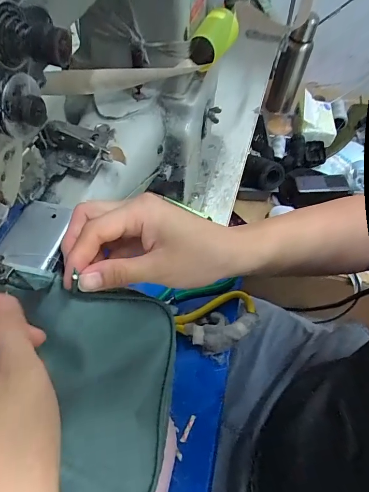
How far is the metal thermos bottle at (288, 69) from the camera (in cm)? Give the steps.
Endpoints: (312, 12), (276, 113)
Physical size: about 31.9 cm
Size in pixels = sqrt((312 - 276)^2 + (113 - 12)^2) = 107 px
Focal length: about 330 px
Depth = focal length * physical size / size in pixels = 330 * 31.9 / 107 = 98.4 cm
